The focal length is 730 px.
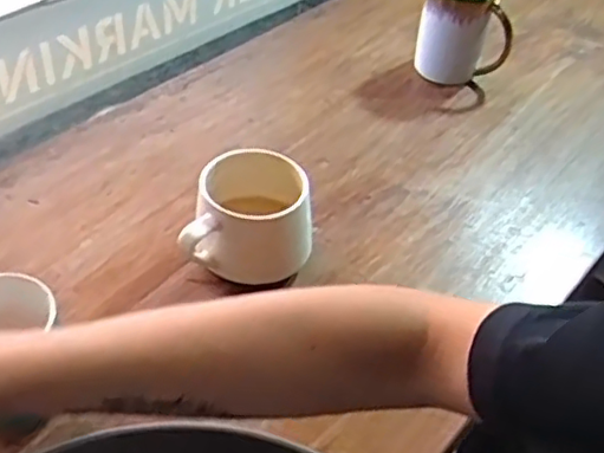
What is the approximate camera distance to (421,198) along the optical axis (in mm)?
621

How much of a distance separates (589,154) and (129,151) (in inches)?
16.48

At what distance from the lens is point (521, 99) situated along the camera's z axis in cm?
72.2

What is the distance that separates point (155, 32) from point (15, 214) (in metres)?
0.330

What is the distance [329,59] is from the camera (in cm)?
76.7

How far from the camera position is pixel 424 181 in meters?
0.635

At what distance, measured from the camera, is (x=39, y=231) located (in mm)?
569

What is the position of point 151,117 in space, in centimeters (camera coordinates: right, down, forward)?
(-14.2, -10.3, 69.2)

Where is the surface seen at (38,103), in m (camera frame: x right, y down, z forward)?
(-0.273, -0.127, 0.760)

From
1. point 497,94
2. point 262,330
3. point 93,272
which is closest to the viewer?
point 262,330

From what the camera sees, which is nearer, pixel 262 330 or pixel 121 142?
pixel 262 330

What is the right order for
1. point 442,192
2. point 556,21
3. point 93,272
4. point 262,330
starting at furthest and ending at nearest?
point 556,21 > point 442,192 > point 93,272 > point 262,330

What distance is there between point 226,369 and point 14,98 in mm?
500

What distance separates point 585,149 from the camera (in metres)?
0.675

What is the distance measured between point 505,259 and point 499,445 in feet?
1.397

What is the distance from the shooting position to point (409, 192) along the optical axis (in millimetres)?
624

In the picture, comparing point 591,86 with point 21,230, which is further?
point 591,86

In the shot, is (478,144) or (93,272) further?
(478,144)

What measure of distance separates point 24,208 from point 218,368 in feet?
1.025

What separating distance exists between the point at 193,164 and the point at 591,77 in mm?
433

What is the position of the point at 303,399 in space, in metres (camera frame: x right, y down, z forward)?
(0.001, 0.086, 0.366)

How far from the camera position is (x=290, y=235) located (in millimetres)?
525

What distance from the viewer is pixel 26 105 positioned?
75.0cm
